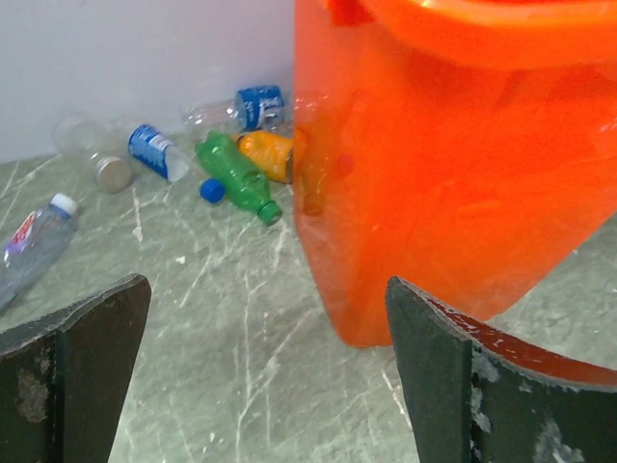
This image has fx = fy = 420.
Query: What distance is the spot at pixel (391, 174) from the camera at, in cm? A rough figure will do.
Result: 26 centimetres from the camera.
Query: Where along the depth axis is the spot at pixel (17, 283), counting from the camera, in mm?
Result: The camera is 487 millimetres from the spot at pixel (17, 283).
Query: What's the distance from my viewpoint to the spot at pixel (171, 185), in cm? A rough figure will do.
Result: I'd say 61 centimetres.
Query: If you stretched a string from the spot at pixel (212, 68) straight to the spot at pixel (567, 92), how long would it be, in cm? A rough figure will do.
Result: Estimated: 56 centimetres.
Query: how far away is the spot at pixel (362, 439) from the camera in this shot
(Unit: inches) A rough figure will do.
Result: Somewhere near 16 inches.
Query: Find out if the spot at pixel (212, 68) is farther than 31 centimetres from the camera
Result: Yes
